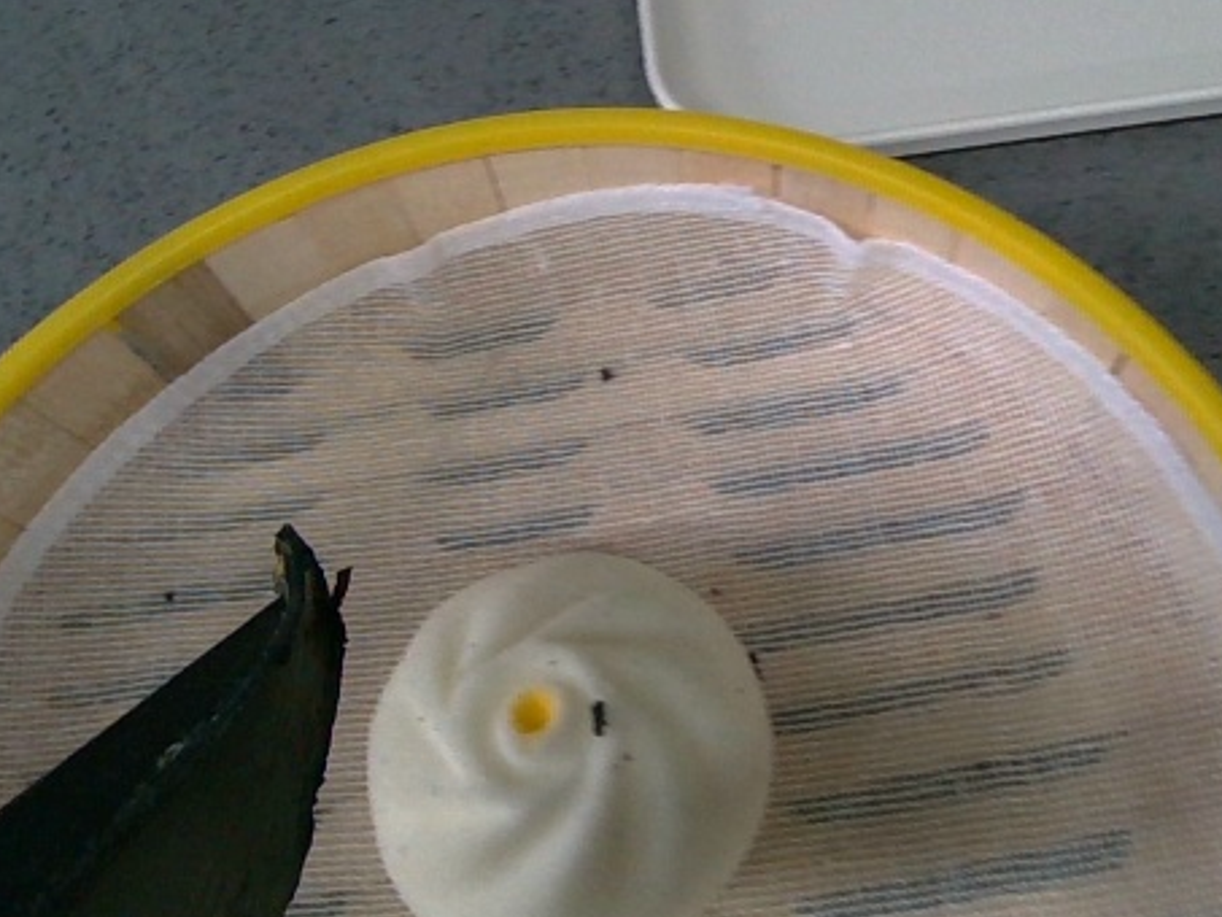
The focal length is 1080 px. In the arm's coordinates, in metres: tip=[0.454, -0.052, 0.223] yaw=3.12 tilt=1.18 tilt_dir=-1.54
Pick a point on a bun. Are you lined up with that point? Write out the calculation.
Bun: pixel (570, 767)
Where the gripper would land if lowered straight down: (780, 805)
Error right in the image ~ -0.025 m
Error up in the image ~ -0.001 m
Image right, in the arm's axes = (cos(yaw), sin(yaw)) = (cos(3.12), sin(3.12)) = (-1.000, 0.022)
Image up, in the arm's axes = (-sin(yaw), cos(yaw)) = (-0.022, -1.000)
Move = error right * image right + error up * image up = -0.025 * (-1.000, 0.022) + (-0.001) * (-0.022, -1.000) = (0.025, 0.000) m
New position = tip + move = (0.454, -0.052) + (0.025, 0.000) = (0.479, -0.052) m
Length of the move = sqrt(0.025**2 + 0.000**2) = 0.025 m
Lined up (within 0.02 m)? 0.025 >= 0.02, so no
